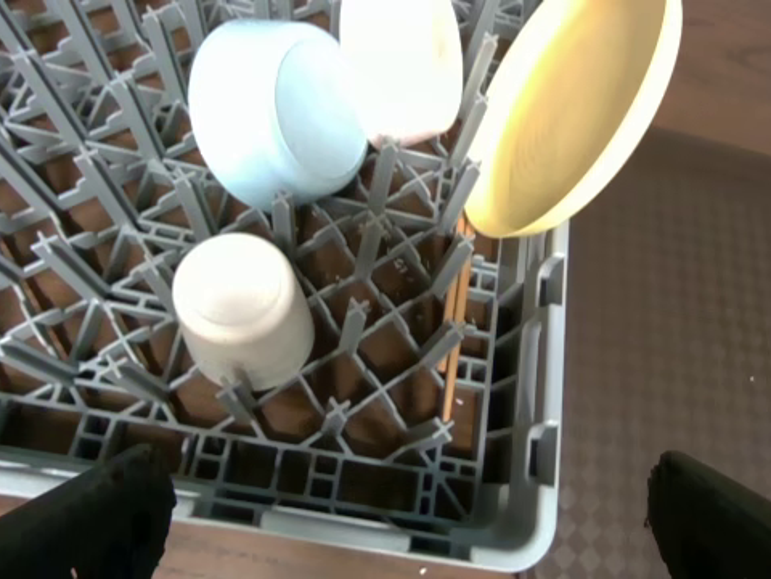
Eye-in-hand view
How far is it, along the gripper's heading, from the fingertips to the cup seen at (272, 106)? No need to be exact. 22 centimeters
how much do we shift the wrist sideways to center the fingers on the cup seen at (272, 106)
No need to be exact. 7 centimeters left
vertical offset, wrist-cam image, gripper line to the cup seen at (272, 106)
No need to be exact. 4 centimeters up
